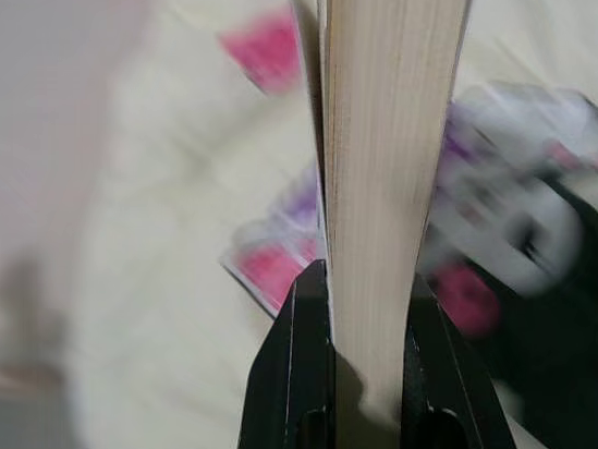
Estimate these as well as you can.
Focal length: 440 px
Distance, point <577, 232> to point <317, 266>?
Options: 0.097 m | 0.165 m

0.165 m

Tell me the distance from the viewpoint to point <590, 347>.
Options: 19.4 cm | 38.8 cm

19.4 cm

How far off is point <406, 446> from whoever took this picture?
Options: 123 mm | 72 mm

72 mm

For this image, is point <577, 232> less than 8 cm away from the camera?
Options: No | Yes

No

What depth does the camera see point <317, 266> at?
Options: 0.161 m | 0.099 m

0.099 m

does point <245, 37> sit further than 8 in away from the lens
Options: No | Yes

Yes

